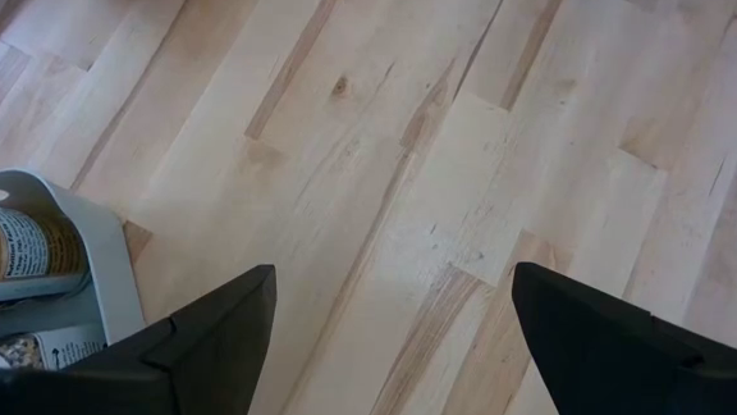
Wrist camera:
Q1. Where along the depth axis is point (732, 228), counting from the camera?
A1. Approximately 32.1 centimetres.

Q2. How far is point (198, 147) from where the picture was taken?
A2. Approximately 30.9 centimetres.

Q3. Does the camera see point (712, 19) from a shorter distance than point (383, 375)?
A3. No.

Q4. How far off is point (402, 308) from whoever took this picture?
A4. Approximately 29.8 centimetres.

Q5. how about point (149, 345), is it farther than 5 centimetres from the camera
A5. Yes.

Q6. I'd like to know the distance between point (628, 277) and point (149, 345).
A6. Approximately 33.7 centimetres.

